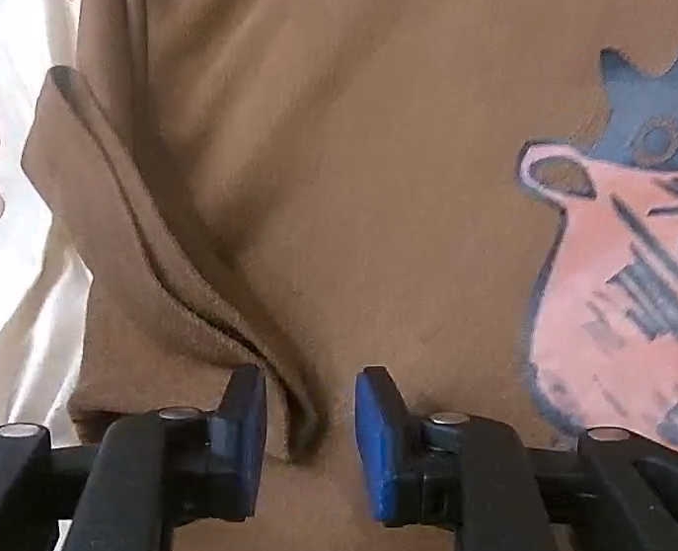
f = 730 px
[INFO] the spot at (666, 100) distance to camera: 15.5 centimeters.
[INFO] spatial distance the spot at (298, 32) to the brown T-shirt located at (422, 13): 4.9 centimeters.
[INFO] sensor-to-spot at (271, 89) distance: 23.8 centimeters.
